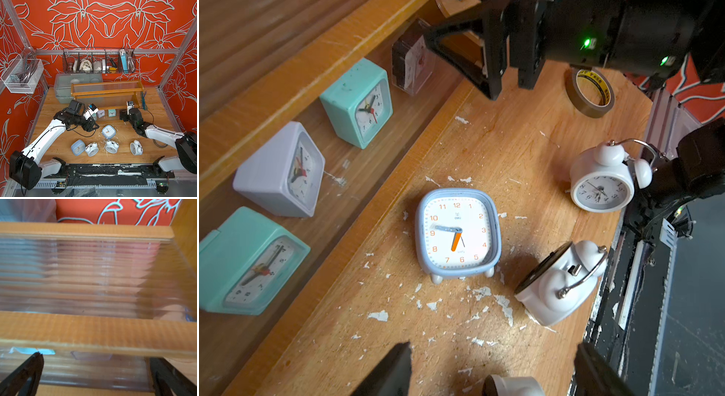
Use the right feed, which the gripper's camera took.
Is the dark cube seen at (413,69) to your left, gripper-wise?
Yes.
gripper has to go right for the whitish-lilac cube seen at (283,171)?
No.
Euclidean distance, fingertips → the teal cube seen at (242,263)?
Approx. 175 mm.
